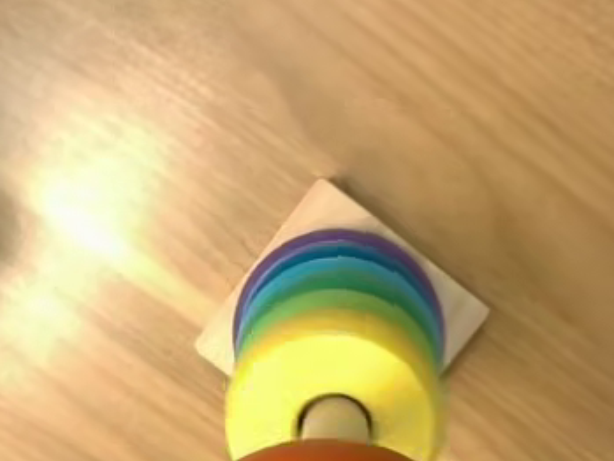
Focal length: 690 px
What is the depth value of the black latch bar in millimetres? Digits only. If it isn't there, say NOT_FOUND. NOT_FOUND
